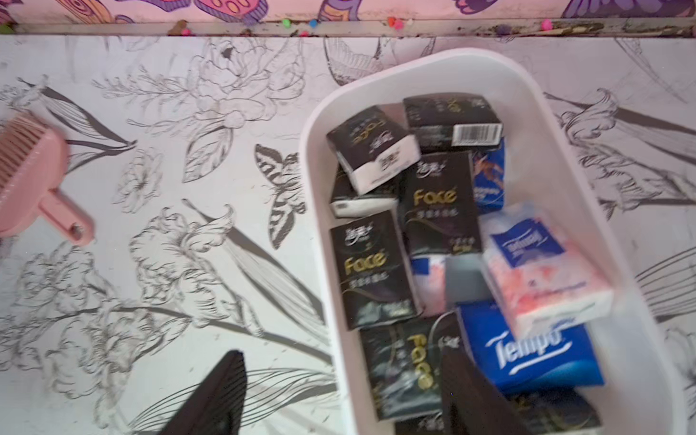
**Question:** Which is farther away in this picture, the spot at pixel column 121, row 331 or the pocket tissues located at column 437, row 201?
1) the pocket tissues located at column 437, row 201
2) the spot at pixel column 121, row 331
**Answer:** 2)

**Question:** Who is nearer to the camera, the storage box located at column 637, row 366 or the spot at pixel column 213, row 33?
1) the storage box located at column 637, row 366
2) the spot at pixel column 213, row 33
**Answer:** 1)

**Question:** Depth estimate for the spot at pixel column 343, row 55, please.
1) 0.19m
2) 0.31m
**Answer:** 2)

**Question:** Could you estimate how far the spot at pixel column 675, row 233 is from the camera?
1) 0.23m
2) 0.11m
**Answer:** 1)

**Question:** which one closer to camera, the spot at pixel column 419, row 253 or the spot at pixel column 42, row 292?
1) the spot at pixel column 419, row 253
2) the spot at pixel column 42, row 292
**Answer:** 1)

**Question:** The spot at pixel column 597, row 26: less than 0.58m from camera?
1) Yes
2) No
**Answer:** 1)

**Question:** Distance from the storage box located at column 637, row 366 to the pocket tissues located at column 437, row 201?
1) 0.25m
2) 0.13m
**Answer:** 2)

